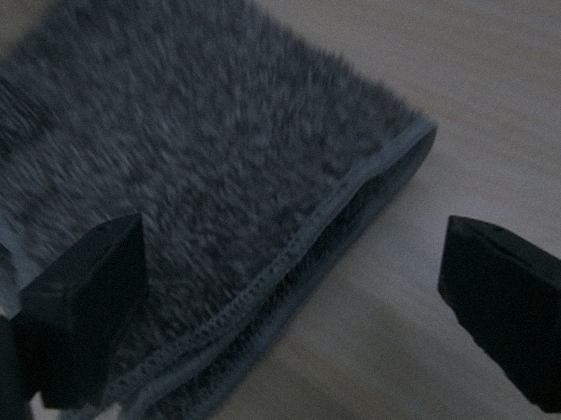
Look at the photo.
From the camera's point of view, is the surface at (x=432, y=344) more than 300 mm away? No.
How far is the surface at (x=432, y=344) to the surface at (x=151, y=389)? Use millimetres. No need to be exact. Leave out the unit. 82
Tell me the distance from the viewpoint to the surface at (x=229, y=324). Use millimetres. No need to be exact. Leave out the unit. 107
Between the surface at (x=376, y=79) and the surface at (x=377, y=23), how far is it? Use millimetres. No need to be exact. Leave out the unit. 36
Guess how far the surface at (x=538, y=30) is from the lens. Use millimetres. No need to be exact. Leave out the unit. 175
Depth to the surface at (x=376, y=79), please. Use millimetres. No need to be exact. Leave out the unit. 166
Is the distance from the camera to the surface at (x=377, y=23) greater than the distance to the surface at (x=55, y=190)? Yes.
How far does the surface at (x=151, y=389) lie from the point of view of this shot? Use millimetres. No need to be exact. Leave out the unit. 89
